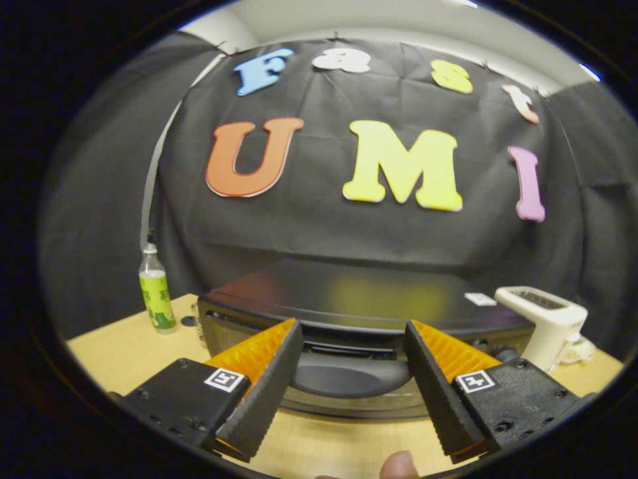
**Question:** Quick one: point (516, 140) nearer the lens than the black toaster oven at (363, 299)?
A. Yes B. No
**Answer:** B

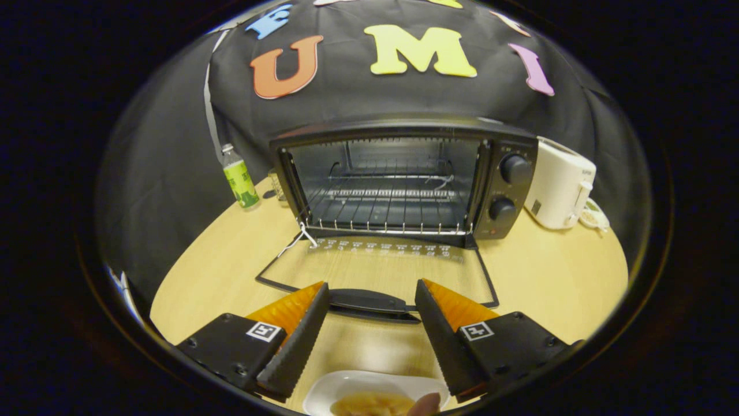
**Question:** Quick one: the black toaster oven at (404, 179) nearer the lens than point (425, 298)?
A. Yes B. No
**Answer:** B

